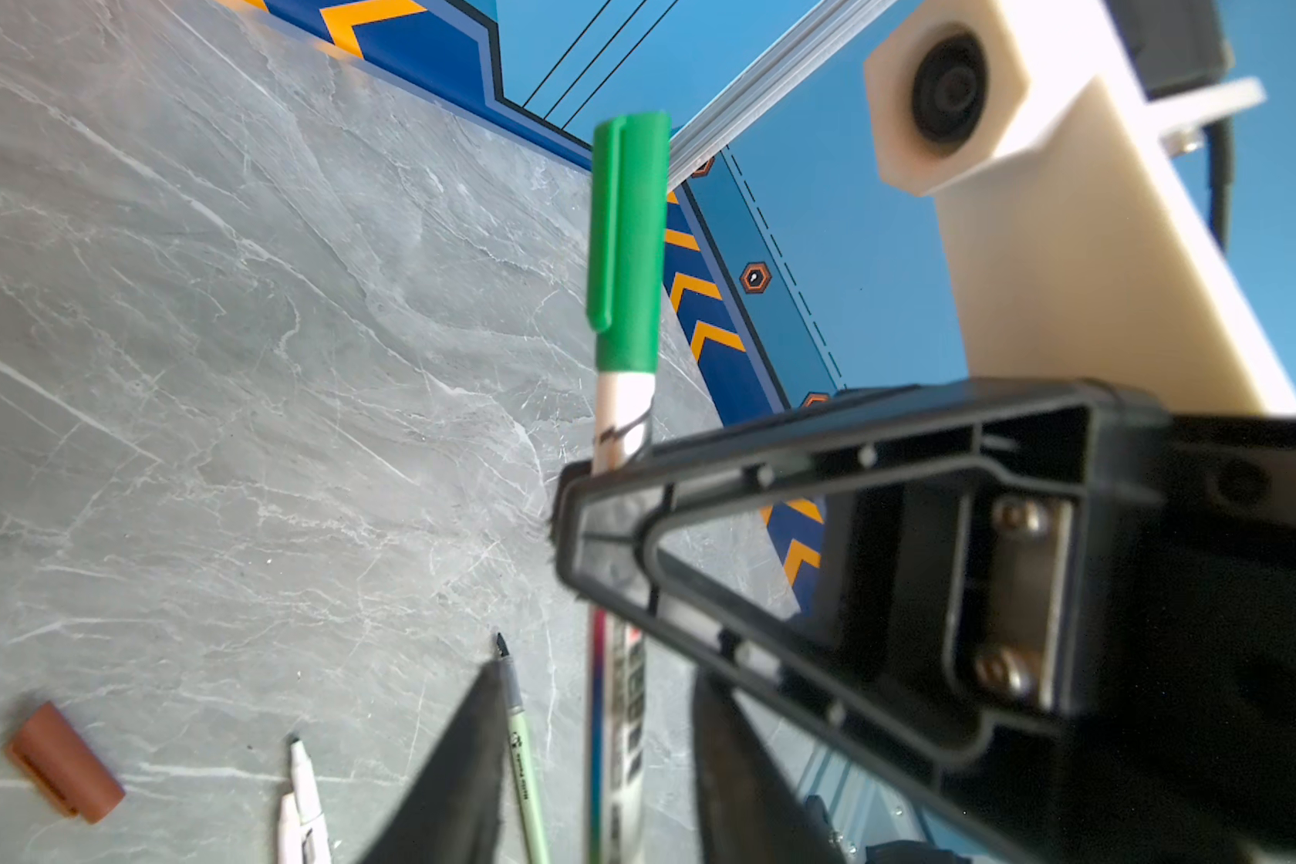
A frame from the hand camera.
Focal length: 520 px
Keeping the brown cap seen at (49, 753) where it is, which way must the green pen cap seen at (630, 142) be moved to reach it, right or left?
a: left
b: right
a
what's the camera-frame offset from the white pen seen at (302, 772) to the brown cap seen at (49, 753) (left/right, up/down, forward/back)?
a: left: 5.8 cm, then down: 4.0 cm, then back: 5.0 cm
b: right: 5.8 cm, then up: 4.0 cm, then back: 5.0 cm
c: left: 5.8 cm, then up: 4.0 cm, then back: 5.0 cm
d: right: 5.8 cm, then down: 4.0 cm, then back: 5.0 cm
c
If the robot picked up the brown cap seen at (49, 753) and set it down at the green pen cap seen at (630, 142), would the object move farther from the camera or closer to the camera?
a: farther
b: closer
b
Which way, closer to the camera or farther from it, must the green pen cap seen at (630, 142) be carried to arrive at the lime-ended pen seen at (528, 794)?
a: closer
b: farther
b
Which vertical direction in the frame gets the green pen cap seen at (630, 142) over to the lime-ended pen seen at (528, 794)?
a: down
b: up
a
